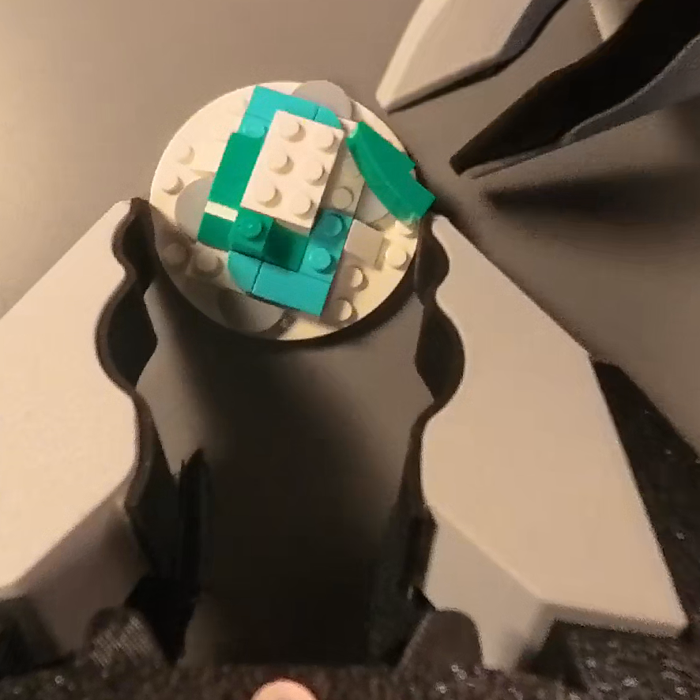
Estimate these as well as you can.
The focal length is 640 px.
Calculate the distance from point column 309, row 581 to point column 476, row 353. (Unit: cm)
7.3 centimetres
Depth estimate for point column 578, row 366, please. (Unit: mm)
96 millimetres
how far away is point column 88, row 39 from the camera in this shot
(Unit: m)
0.148 metres
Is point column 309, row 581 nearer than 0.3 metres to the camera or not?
yes
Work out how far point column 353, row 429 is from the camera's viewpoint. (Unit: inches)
5.8 inches
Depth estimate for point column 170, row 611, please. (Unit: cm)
13.8 centimetres
